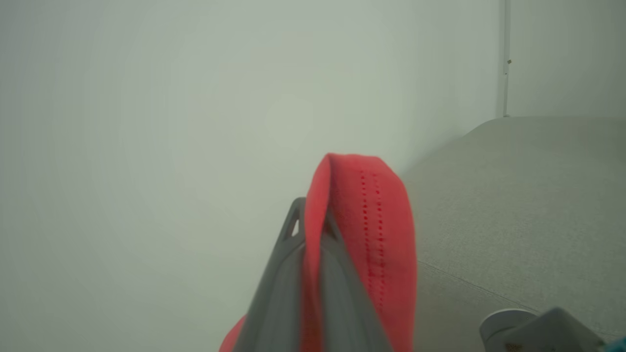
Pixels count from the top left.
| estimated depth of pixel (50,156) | 26.7 cm |
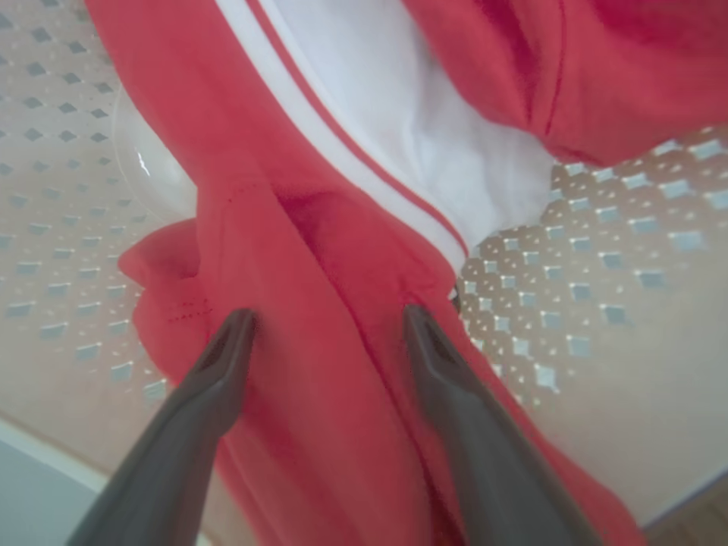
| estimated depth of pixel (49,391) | 11.6 cm |
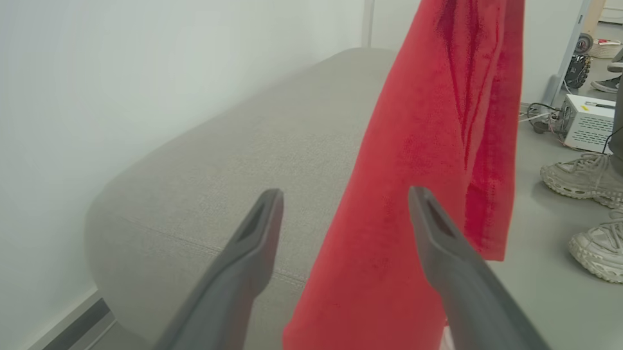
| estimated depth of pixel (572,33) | 113.1 cm |
